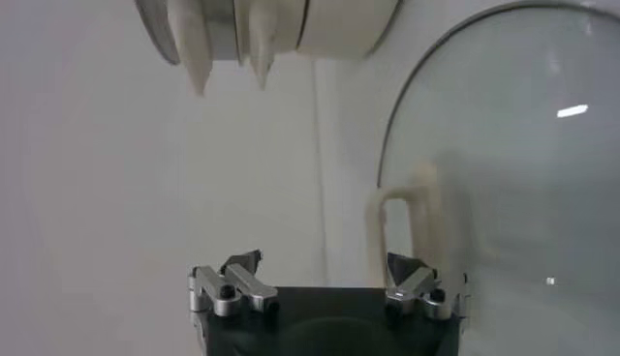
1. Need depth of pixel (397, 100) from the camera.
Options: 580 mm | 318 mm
318 mm
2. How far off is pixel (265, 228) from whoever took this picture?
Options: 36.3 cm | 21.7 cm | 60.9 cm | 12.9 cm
60.9 cm
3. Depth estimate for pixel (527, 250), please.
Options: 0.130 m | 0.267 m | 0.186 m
0.186 m
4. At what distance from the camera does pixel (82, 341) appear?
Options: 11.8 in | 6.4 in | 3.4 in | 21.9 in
21.9 in
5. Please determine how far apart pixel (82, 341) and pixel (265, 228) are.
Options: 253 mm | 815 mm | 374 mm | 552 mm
374 mm
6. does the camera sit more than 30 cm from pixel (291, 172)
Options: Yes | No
Yes
